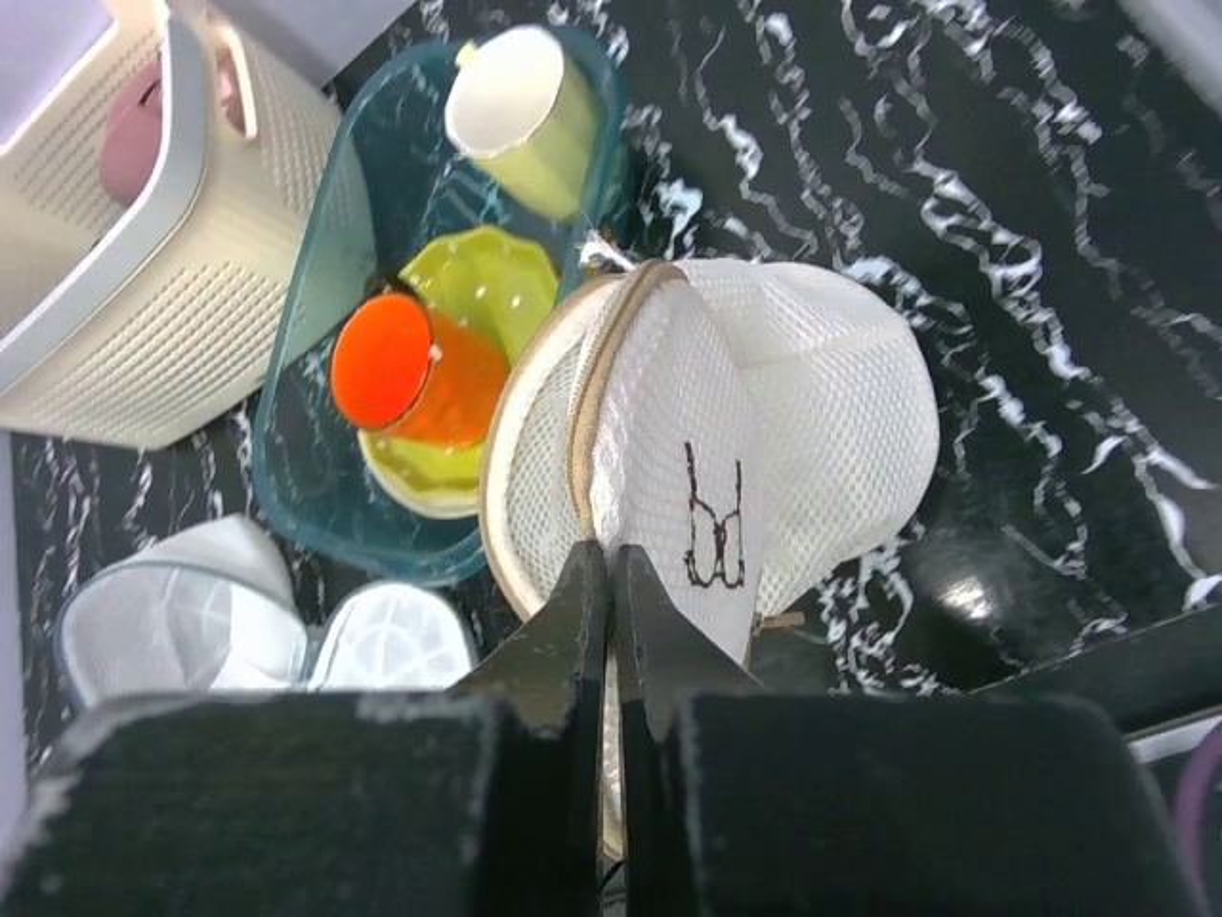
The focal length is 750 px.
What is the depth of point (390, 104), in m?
0.572
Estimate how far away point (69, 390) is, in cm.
58.3
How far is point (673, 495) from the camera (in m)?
0.168
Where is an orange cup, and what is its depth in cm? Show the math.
Location: (417, 377)
Edge pixels: (396, 434), (438, 311)
Size in the image = √((438 − 396)² + (434 − 311)²) = 130 px
Physical size ≈ 7.9 cm
Depth = focal length × physical size ÷ size in the image = 750 × 7.9 ÷ 130 = 45.6 cm
